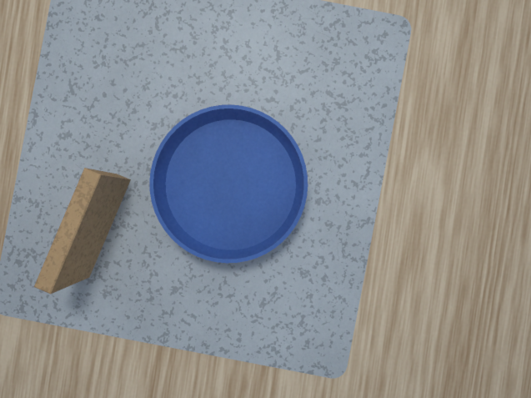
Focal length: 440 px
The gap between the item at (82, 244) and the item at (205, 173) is 0.8 inches.
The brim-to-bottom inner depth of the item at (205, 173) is 0.7 inches.
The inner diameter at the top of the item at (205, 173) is 4.4 inches.
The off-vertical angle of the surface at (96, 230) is 0°.
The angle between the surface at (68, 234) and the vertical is 89°.
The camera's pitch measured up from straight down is 0°.
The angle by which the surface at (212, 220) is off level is 0°.
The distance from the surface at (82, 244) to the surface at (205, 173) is 4.0 inches.
